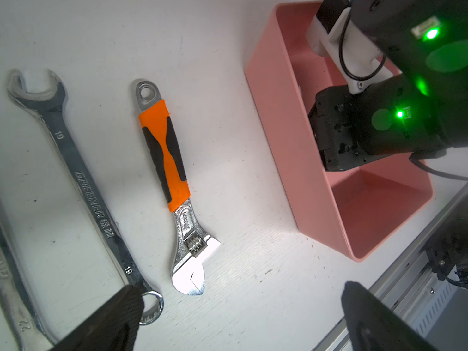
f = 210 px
The wrench seen at [44, 103] — how far ahead of the fingertips along the approach axis?
12.0 cm
how far is the wrench seen at [44, 103] off the gripper centerline, left or right?
left: 16.6 cm
